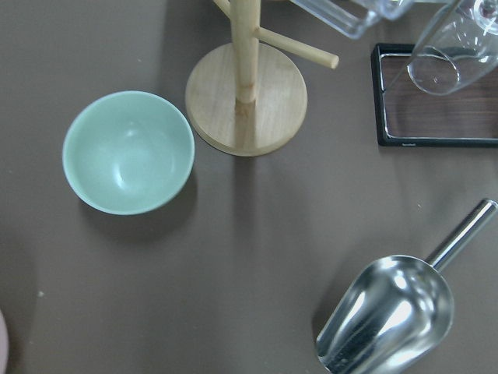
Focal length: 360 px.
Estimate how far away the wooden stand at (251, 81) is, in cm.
45.5
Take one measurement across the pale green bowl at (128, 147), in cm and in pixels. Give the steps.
Actual size ≈ 13.4 cm
Opposite edges: (62, 153), (194, 153)
Apparent size = 194 - 62 = 132 px
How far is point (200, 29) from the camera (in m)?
0.473
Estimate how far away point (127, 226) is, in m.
0.408
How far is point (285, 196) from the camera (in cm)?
42.0
